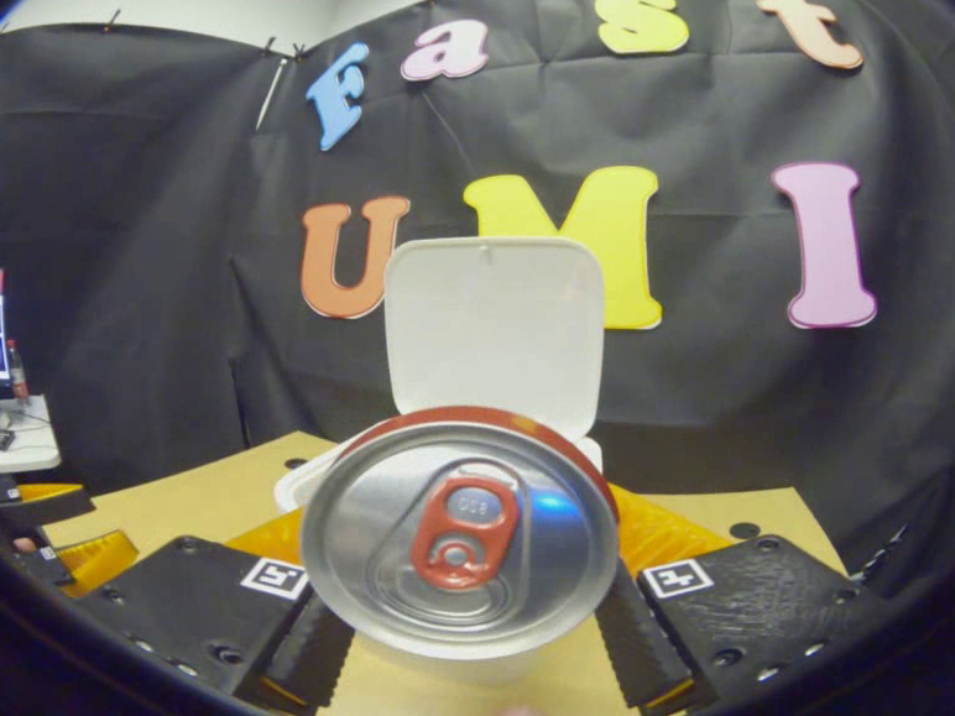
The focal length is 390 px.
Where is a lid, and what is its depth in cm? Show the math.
Position in the image: (492, 334)
Endpoints: (386, 344), (603, 344)
Span in the image = 603 - 386 = 217 px
True span ~ 18.6 cm
Distance = focal length * true span / span in the image = 390 * 18.6 / 217 = 33.4 cm
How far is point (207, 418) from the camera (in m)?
0.93
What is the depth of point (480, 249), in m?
0.32
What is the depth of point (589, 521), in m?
0.07
